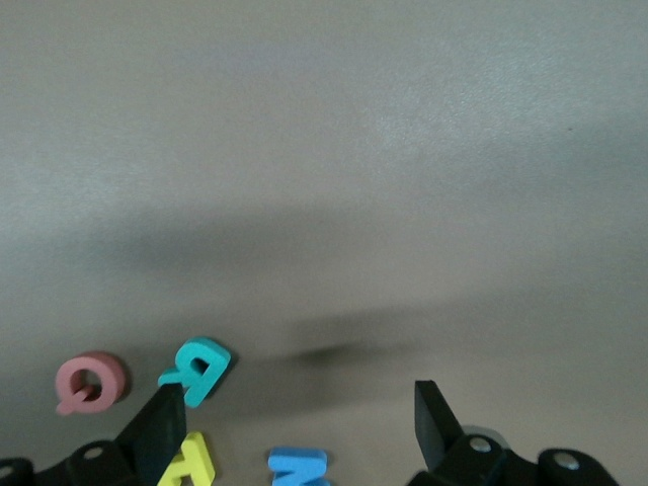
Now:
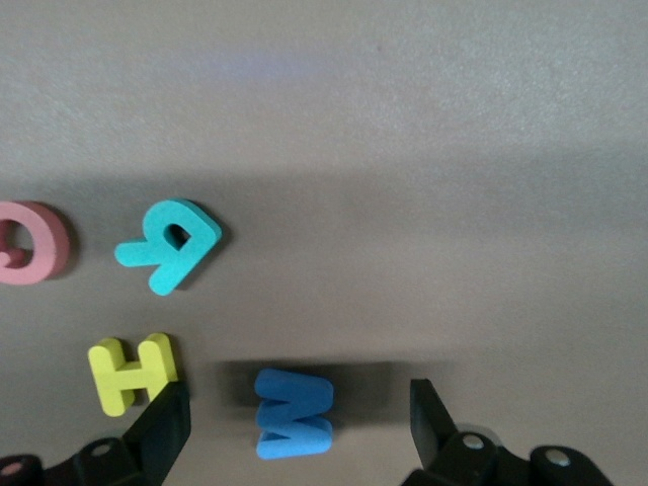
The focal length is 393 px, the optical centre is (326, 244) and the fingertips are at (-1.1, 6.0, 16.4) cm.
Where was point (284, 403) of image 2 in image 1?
[290, 473]
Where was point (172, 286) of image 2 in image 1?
[201, 399]
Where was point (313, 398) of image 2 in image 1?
[312, 466]
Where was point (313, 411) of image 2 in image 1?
[313, 476]
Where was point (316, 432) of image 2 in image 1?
out of view
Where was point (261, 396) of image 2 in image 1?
[273, 470]
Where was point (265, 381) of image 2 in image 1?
[275, 457]
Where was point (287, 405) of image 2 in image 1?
[293, 474]
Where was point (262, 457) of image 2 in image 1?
out of view
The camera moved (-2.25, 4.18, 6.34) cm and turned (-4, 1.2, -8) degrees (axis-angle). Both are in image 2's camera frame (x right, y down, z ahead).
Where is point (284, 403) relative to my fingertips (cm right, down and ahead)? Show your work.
Same point in image 1: (290, 473)
Lens distortion: small
With the camera's turn undone = (290, 473) rotated by (4, -1.2, 8) degrees = (255, 431)
Disparity in x = 255 - 284 = -29 px
Pixels from centre = 255 - 326 = -71 px
Depth = (focal length × move right - pixels from centre × move ahead) / disparity = (393 × (-2.25) - (-71) × 6.34) / (-29) = (-884.25 - (-450.14)) / (-29) = -434.11 / (-29) = 15.0 cm
Right of the camera = (x - centre x) × depth / focal length = (284 - 326) × 15.0 / 393 = -1.6 cm
Down from the camera = (y - centre y) × depth / focal length = (403 - 244) × 15.0 / 393 = 6.1 cm
Offset = (right, down, depth) - fingertips = (-1.6, 6.1, 15.0) - (-1.1, 6.0, 16.4) = (-0.5, 0.1, -1.4) cm
Would closing now pinch that exact spot? yes
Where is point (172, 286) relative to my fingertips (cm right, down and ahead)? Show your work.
Same point in image 1: (201, 399)
Lens distortion: small
With the camera's turn undone = (201, 399) rotated by (4, -1.2, 8) degrees = (177, 350)
Disparity in y = 350 - 286 = 64 px
Pixels from centre = 350 - 244 = 106 px
Depth = (focal length × move down - pixels from centre × move ahead) / disparity = (393 × 4.18 - 106 × 6.34) / 64 = (1642.74 - 672.04) / 64 = 970.7 / 64 = 15.2 cm
Right of the camera = (x - centre x) × depth / focal length = (172 - 326) × 15.2 / 393 = -6.0 cm
Down from the camera = (y - centre y) × depth / focal length = (286 - 244) × 15.2 / 393 = 1.6 cm
Offset = (right, down, depth) - fingertips = (-6.0, 1.6, 15.2) - (-1.1, 6.0, 16.4) = (-4.9, -4.4, -1.2) cm
Would closing now pinch that exact spot? no
